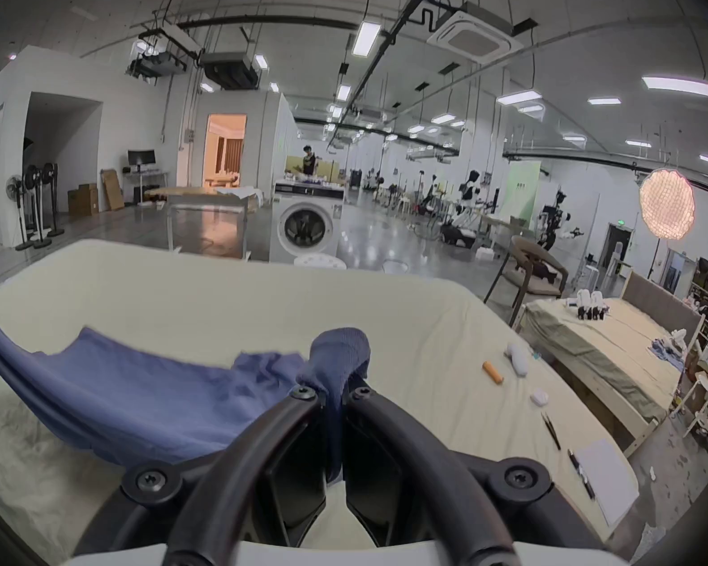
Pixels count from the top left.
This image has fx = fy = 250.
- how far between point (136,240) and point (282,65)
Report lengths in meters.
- That's roughly 7.80 meters.
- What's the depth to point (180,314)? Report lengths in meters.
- Point (180,314) sits about 0.57 meters away.
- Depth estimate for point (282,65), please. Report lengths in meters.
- Around 6.22 meters.
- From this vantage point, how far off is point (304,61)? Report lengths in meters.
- About 6.20 meters from the camera.
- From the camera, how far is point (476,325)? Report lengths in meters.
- Close to 0.80 meters.
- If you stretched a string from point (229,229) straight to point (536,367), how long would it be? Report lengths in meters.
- It's about 3.96 meters.
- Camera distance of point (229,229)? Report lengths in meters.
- Somewhere near 3.53 meters.
